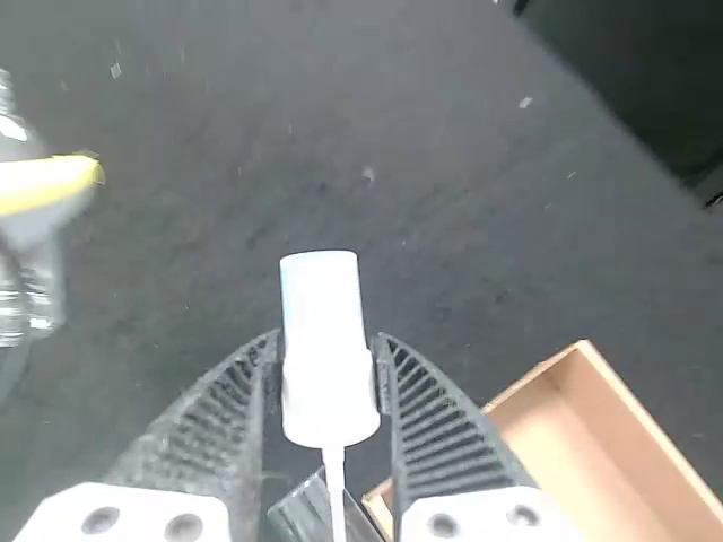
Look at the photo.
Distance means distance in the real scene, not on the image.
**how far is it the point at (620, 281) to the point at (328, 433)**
roughly 12.7 in

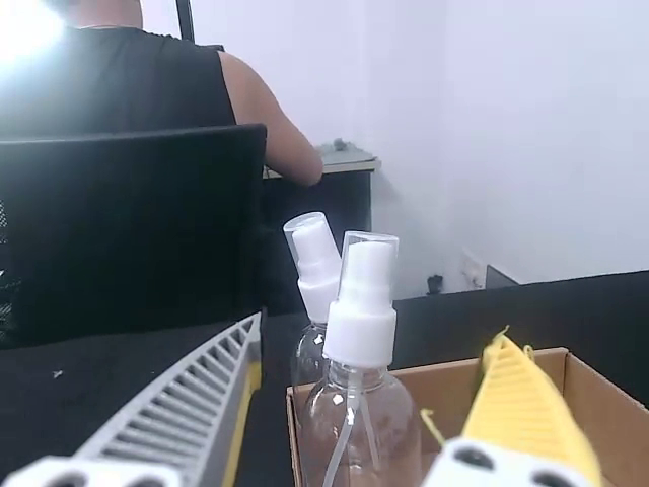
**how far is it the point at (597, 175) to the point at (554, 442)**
roughly 43.6 in

